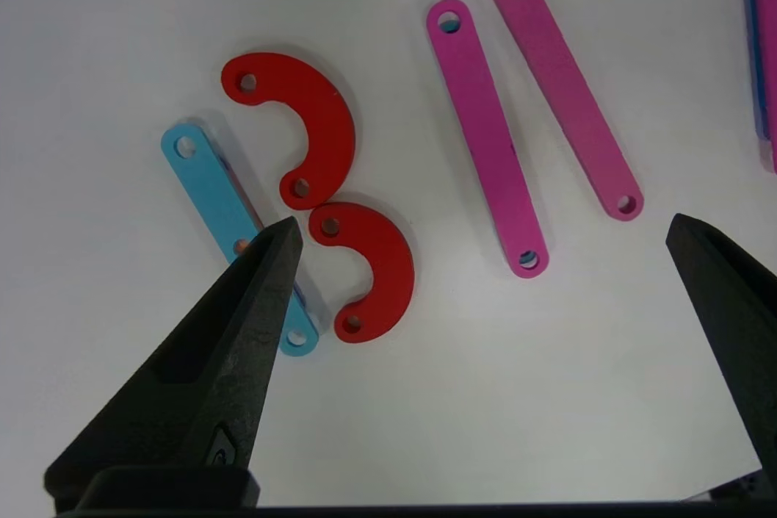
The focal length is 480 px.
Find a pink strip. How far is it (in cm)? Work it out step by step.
Location: (608, 164)
Opposite edges: (551, 109), (589, 89)
Size in pixels = √((589 - 551)² + (109 - 89)²) = 43 px
True size ≈ 1.9 cm
Distance = focal length × true size / size in pixels = 480 × 1.9 / 43 = 21.2 cm
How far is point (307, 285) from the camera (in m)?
0.238
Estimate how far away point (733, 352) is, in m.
0.095
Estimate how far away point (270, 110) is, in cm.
21.6
